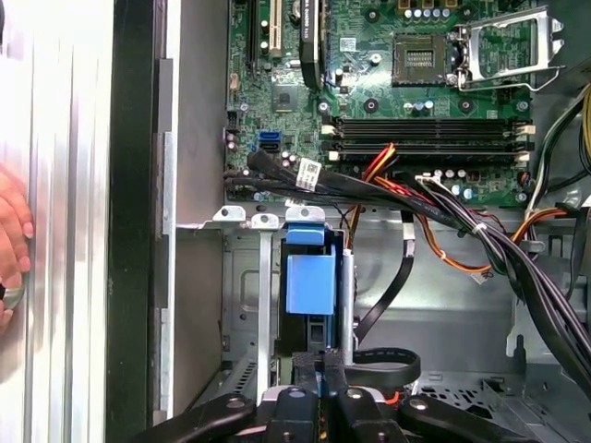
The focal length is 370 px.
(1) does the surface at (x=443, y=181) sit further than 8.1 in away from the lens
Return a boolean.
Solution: true
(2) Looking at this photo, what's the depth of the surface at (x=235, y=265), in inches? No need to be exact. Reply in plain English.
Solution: In this image, the depth of the surface at (x=235, y=265) is roughly 13 in.
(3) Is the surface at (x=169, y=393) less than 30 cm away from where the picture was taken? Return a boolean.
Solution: true
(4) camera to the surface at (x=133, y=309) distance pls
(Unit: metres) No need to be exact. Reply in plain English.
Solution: The z-distance from the camera to the surface at (x=133, y=309) is 0.15 m.
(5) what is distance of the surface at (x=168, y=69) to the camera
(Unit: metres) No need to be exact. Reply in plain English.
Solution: From the viewpoint of this photo, the surface at (x=168, y=69) is 0.16 m away.
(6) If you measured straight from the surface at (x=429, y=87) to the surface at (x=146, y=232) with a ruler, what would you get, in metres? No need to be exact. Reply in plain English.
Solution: Taking depth into account, the surface at (x=429, y=87) and the surface at (x=146, y=232) are 0.25 m apart.
